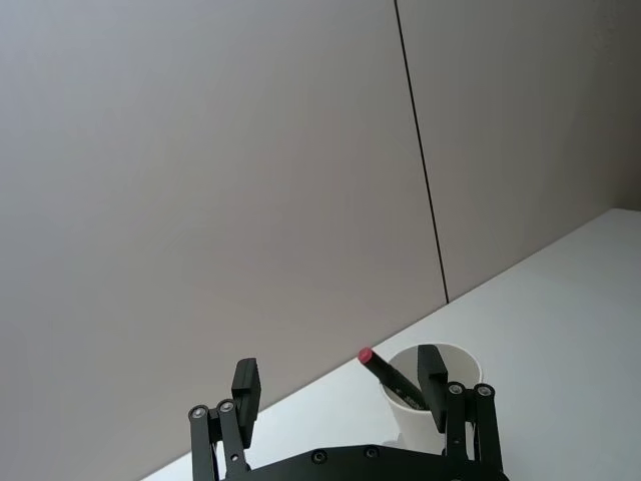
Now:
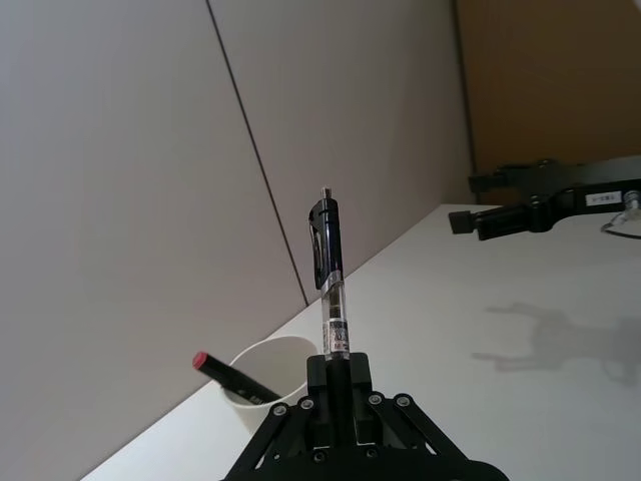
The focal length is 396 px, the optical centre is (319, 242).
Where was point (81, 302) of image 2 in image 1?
[250, 276]
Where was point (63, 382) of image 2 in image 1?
[227, 340]
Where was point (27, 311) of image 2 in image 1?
[211, 277]
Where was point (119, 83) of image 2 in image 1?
[310, 85]
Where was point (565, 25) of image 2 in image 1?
out of view
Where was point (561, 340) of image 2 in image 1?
out of view
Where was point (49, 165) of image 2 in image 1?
[245, 156]
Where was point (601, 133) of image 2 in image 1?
out of view
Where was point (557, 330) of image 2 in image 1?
out of view
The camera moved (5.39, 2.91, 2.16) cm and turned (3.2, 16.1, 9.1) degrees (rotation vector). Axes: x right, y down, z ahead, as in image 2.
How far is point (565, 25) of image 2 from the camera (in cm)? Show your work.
Same point in image 1: out of view, so can't triangulate
Depth ≈ 66.8 cm
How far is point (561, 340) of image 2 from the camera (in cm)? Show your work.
Same point in image 1: out of view, so can't triangulate
Depth ≈ 41.7 cm
